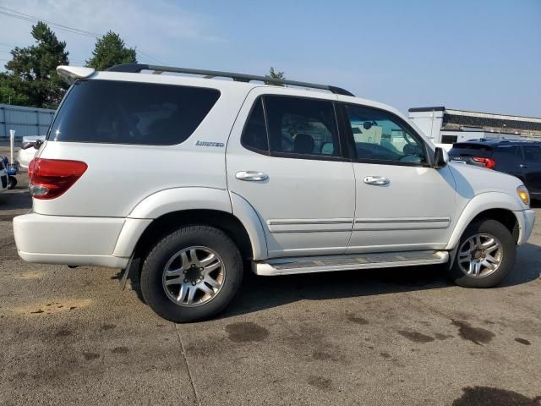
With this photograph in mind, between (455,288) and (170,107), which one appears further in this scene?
(455,288)

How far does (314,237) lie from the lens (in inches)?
157

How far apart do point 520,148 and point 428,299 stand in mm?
8277

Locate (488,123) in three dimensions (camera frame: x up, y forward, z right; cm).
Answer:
(680, 3812, 1852)

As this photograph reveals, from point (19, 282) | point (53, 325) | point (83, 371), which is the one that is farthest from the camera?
point (19, 282)

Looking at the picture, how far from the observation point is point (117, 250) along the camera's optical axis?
3.39m

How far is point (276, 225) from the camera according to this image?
3.80 meters

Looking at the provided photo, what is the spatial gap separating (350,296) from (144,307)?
6.58ft

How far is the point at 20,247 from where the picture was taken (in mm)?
3314

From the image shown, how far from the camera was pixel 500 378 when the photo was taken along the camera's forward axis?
3.07 metres

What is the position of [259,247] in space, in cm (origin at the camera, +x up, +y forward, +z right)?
(-37, 375, -10)

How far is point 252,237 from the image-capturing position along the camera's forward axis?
371cm

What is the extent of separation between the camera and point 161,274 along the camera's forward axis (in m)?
3.52

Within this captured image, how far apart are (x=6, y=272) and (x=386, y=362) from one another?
3.88 meters

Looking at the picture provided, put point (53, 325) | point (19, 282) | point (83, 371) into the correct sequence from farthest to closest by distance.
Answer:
1. point (19, 282)
2. point (53, 325)
3. point (83, 371)

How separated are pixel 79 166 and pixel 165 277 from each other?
3.49ft

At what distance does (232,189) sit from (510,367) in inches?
96.2

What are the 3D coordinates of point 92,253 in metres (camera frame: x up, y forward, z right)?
(-0.38, 3.37, -1.34)

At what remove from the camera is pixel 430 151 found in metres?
4.46

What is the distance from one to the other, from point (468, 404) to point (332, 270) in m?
1.54

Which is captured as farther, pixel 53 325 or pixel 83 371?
pixel 53 325

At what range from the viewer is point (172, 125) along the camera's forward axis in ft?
11.6
